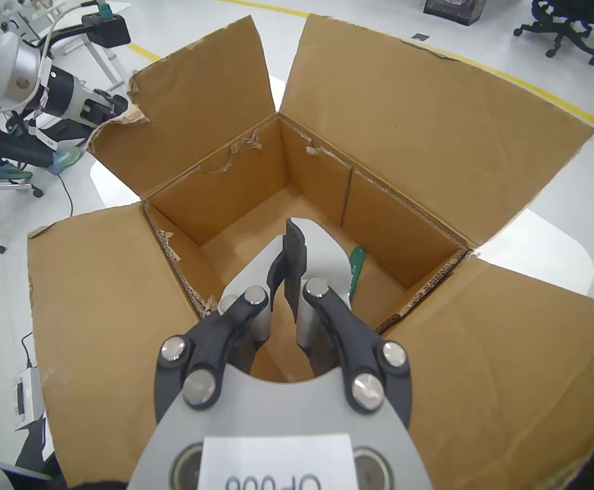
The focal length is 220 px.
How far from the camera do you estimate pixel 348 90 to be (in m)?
0.239

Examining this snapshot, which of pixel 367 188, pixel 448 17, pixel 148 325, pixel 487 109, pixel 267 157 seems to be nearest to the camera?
pixel 487 109

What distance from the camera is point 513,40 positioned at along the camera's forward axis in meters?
1.632

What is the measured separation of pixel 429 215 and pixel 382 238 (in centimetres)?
9.5

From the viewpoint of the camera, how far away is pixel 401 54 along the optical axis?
19.8 cm

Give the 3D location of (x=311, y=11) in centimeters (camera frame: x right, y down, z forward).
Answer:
(23.3, -240.0, 223.7)

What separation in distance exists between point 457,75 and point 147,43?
3.623 m

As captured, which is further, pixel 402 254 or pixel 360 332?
pixel 402 254

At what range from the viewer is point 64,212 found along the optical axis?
140.3 cm

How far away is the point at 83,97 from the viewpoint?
10.10 inches

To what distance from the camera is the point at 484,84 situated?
0.161 metres

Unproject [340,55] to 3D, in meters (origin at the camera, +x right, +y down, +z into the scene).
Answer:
(0.055, -0.195, 0.232)

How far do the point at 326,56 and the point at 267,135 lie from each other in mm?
139

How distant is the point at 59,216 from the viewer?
1.397m

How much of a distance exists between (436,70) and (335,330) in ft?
0.773

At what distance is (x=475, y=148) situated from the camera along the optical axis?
0.177 metres

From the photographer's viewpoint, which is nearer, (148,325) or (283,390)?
(283,390)
